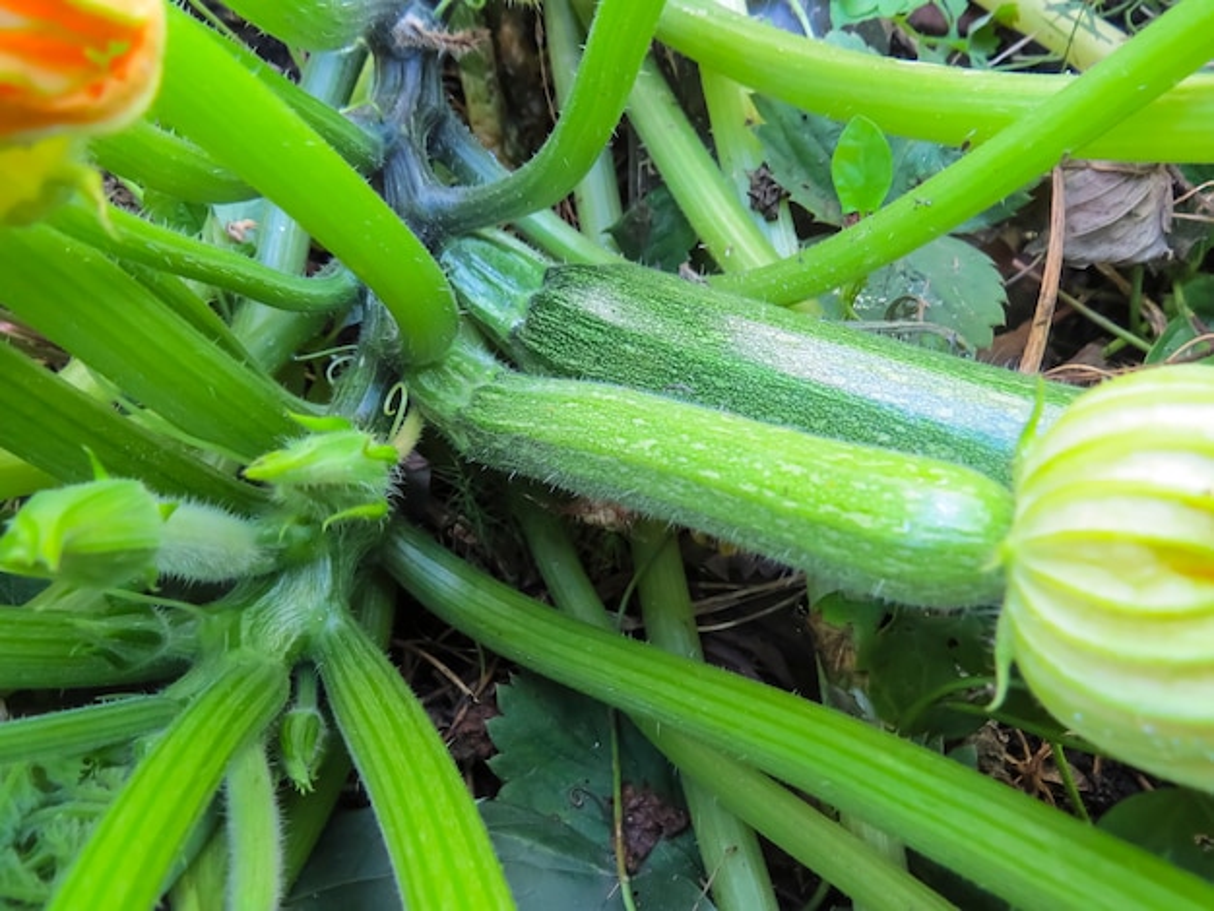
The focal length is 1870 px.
Tell me the distance from the viewpoint to the zucchini @ [747, 355]. (Unit: cm) Just the number. Answer: 55.0
The thick green stem @ [305, 183] to the zucchini @ [747, 355], how far (cm)? Just the number. Answer: 14.8
Now find how far the green bud @ [330, 471] is from the dry brown leaf @ [1116, 214]. (Unit: cm) Just the number. Answer: 33.9
What gripper opening do I need for the dry brown leaf @ [1116, 214] (cm)? Just the number. Answer: 3.8
depth from camera for the dry brown leaf @ [1116, 214]
(Unit: cm) Just the number. Answer: 67.4
depth of the green bud @ [330, 471]
(Unit: cm) Just the number. Answer: 46.6
